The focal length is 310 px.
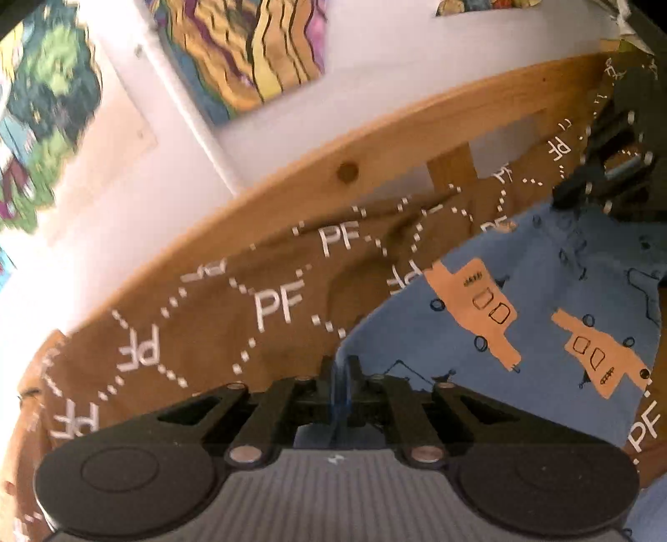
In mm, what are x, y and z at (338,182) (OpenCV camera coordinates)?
(0, -94, 263)

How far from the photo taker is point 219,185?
292 millimetres

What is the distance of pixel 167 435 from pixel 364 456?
4.9 cm

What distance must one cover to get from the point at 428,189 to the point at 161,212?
0.281 meters

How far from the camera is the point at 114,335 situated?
0.571ft

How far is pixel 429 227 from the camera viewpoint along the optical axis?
25.1cm

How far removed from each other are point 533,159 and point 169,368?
394 millimetres

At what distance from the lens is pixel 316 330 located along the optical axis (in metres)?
0.186

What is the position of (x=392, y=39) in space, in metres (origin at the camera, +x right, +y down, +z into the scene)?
(0.062, -0.284, 0.263)

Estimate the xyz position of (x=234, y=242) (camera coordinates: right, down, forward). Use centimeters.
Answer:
(-9.0, -4.0, 25.3)

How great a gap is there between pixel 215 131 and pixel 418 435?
31.0cm

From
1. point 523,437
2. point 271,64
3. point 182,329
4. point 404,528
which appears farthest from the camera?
point 271,64

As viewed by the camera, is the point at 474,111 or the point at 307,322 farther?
the point at 474,111

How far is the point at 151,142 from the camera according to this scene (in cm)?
24.4

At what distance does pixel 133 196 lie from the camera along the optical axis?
0.263 m

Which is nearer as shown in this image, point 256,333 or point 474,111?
point 256,333

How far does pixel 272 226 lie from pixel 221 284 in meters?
0.079

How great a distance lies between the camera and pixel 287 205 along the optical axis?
0.846 feet

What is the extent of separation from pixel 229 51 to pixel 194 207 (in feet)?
0.562

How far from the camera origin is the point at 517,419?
0.232 ft

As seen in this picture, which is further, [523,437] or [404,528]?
[523,437]

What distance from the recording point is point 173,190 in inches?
10.91

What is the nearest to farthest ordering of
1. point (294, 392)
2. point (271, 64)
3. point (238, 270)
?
point (294, 392), point (238, 270), point (271, 64)
